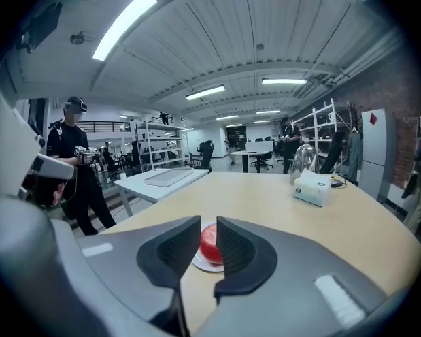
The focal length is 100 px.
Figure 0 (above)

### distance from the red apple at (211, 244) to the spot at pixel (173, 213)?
About 0.8 feet.

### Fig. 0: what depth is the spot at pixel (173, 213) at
About 1.2 feet.

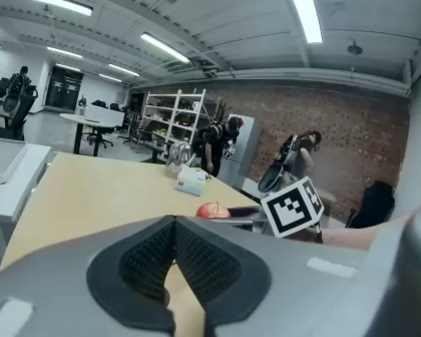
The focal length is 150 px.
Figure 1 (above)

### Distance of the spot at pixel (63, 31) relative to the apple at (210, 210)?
About 16.1 feet.

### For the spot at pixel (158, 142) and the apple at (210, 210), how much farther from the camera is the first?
About 12.9 feet.

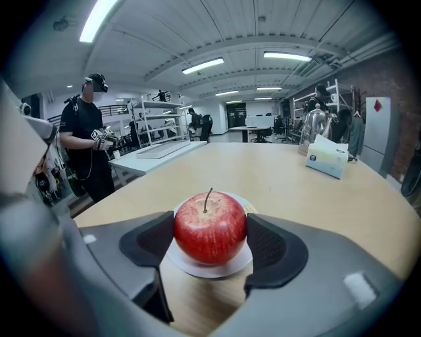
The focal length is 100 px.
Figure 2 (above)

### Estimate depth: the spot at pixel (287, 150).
About 1.4 feet.

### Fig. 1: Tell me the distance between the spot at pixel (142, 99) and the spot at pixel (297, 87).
About 14.3 feet.

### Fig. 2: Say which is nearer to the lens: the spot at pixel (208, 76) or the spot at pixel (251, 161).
The spot at pixel (251, 161).

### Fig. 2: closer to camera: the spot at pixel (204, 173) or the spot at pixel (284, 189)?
The spot at pixel (284, 189).

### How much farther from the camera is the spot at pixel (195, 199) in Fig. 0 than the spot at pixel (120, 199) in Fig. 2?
0.8 feet.

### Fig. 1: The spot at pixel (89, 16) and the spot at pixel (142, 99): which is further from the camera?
The spot at pixel (142, 99).

